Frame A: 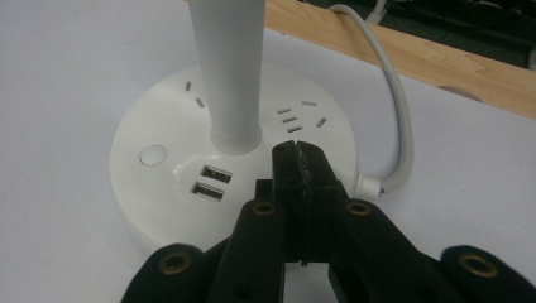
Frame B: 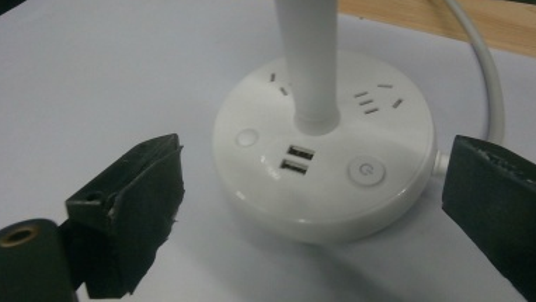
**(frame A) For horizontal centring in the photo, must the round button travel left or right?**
Right.

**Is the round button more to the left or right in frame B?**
Right.

